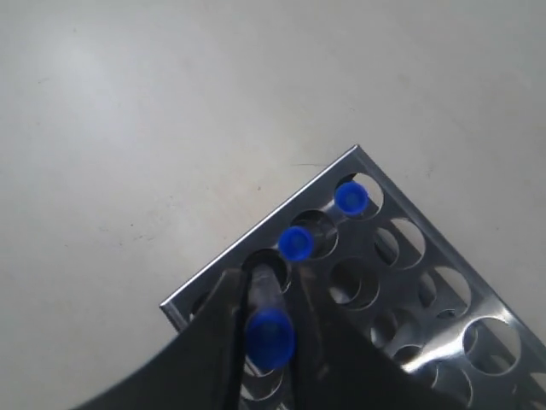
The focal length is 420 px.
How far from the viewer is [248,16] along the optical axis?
29.7cm

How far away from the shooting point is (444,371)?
0.169 meters

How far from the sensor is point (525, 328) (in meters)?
0.168

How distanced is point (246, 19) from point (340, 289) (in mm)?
206

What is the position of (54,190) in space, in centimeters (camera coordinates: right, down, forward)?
(-13.9, 0.2, 27.0)

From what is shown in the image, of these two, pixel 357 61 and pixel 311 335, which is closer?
pixel 311 335

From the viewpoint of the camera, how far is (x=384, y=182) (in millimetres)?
178

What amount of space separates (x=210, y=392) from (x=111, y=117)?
9.90 inches

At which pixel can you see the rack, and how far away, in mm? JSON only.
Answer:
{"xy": [248, 242], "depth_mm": 174}

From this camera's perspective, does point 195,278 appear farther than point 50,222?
No

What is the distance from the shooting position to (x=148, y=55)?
291mm

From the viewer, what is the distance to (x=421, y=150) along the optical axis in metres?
0.274

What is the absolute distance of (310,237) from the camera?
144 millimetres

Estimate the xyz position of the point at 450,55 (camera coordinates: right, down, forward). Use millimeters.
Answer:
(121, -89, 288)

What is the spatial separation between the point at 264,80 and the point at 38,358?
220mm

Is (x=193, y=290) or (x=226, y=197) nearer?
(x=193, y=290)

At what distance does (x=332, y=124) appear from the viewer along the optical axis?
0.914 ft

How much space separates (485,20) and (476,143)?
0.294ft
